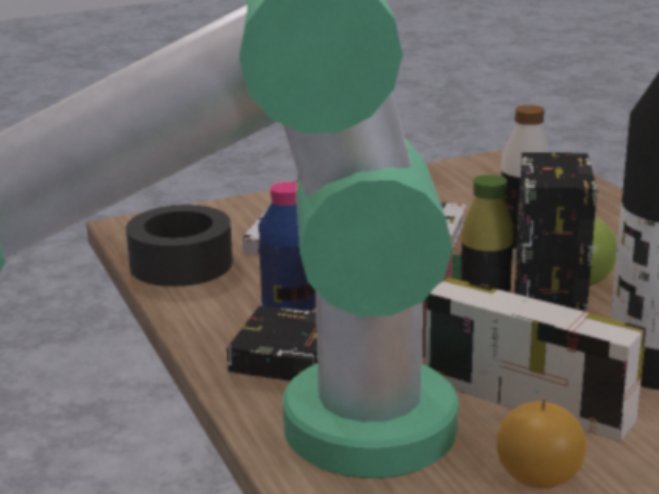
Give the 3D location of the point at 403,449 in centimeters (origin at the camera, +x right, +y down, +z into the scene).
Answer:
(5.6, 15.6, 89.8)

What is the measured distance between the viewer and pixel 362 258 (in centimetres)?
84.1

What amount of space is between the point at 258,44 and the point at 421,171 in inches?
7.01

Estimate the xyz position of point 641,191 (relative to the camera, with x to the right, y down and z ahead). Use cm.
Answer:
(25.5, -4.5, 97.0)

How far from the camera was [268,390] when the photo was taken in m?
1.030

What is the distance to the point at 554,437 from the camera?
0.865 m

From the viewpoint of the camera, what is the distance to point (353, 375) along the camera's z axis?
90.4cm

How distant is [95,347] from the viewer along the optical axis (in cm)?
242.1

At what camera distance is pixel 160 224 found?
4.232 ft

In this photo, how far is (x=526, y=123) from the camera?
1217mm

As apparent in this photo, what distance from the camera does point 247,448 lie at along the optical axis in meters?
0.948

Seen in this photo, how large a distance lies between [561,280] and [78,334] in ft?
5.248

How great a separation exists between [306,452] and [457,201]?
0.584 meters

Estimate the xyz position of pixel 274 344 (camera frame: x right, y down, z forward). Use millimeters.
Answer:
(-50, 88, 1054)

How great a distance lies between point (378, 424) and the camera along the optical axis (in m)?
0.915
